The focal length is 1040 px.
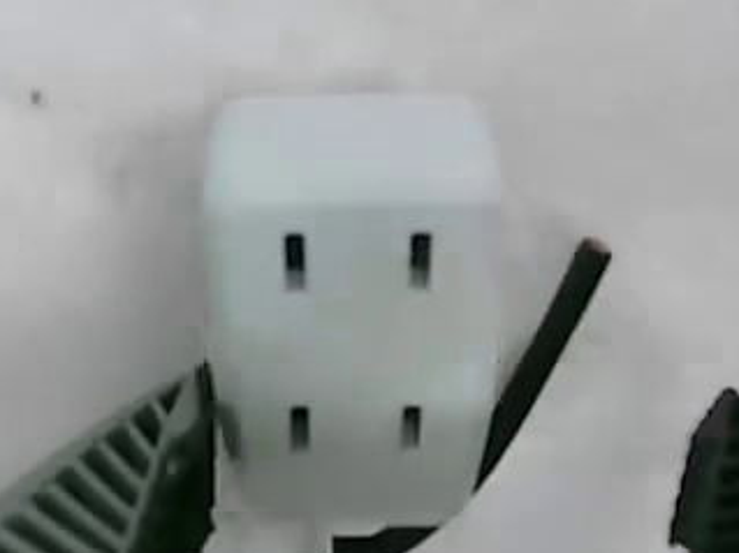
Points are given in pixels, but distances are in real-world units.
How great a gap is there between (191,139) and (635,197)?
0.054 meters

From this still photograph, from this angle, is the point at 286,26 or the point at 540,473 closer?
the point at 286,26

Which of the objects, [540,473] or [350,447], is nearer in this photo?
[350,447]

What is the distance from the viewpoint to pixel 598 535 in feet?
0.529

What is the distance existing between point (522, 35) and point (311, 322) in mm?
39

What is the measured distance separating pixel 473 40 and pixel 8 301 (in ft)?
0.212

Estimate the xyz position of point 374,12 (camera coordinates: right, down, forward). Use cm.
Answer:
(0.1, -2.8, 11.2)

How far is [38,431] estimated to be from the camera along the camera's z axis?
139 millimetres

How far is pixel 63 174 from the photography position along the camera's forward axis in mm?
118

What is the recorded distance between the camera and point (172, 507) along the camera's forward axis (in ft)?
0.356

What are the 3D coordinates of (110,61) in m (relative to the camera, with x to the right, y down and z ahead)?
(-0.028, -0.023, 0.111)

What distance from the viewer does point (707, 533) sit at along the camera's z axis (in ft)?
0.343

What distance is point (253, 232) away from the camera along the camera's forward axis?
0.104 meters

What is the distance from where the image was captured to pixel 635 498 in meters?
0.158

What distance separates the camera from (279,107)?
4.28 inches

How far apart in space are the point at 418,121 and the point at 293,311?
0.024 meters
